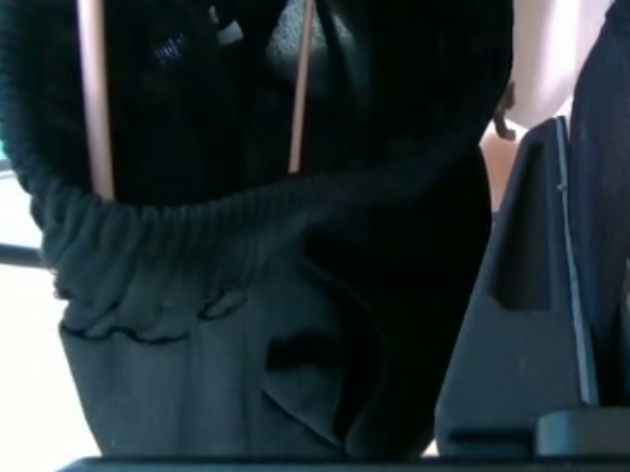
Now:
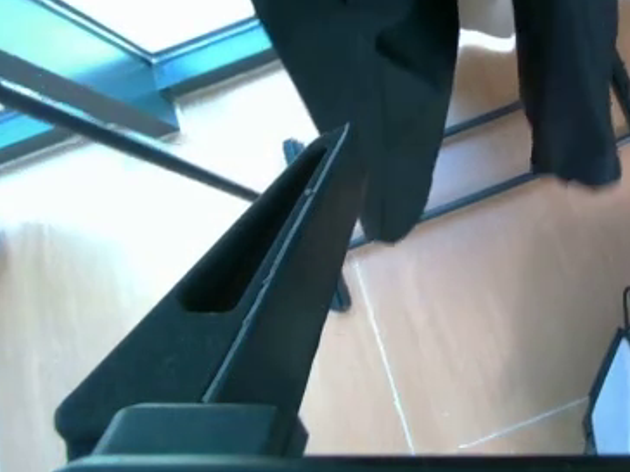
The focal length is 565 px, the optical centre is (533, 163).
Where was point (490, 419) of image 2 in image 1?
out of view
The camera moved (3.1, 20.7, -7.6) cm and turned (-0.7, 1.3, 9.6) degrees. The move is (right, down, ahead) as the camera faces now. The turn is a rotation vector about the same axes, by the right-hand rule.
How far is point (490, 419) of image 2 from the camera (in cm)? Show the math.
In image 1: out of view, so can't triangulate
Depth by eye ≈ 115.3 cm
